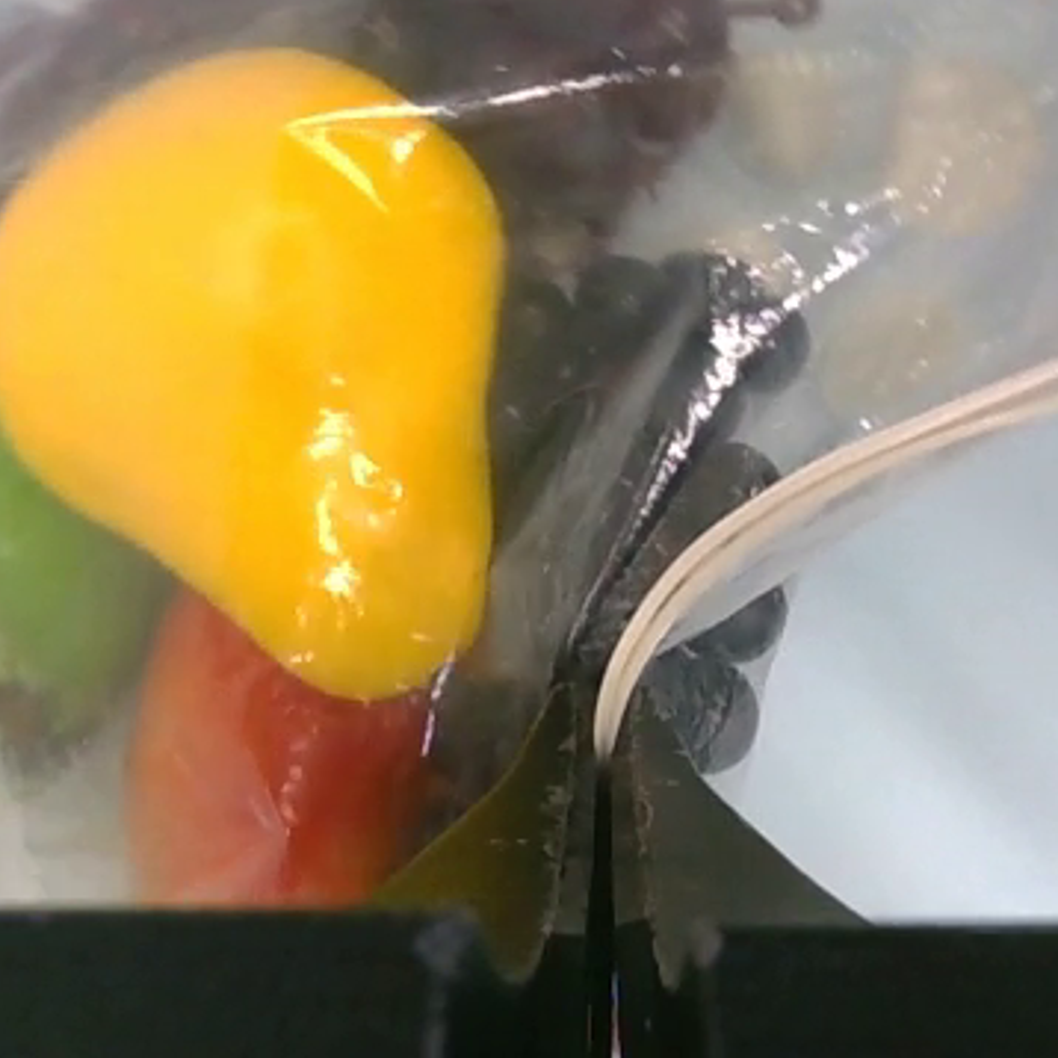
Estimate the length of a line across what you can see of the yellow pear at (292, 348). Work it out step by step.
True span: about 7.4 cm
Edges: (143, 546), (449, 140)
Apparent span = sqrt((449 - 143)^2 + (546 - 140)^2) = 508 px
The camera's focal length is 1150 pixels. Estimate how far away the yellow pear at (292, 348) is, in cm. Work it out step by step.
Distance from the camera = focal length * true span / apparent span = 1150 * 7.4 / 508 = 16.8 cm
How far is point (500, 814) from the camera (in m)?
0.099
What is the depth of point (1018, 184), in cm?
23.3
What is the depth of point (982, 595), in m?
0.224
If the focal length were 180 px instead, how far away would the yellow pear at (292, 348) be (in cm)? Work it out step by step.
Distance from the camera = focal length * true span / apparent span = 180 * 7.4 / 508 = 2.6 cm
